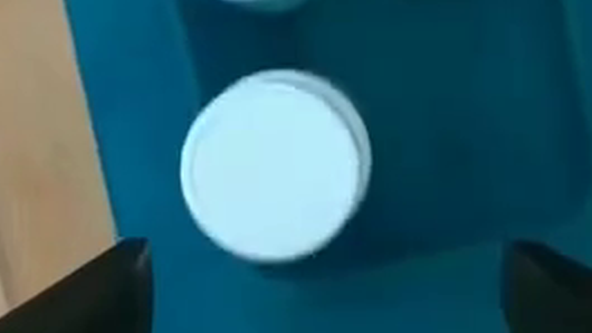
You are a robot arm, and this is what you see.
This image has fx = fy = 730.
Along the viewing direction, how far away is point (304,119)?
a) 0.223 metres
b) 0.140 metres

b)

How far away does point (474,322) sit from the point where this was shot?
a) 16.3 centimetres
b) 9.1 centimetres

a)

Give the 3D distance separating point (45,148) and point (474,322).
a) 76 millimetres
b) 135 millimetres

b)

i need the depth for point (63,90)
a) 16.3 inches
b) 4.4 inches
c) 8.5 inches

c)

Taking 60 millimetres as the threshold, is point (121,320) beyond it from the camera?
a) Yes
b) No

a)

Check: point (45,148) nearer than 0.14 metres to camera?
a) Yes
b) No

b)

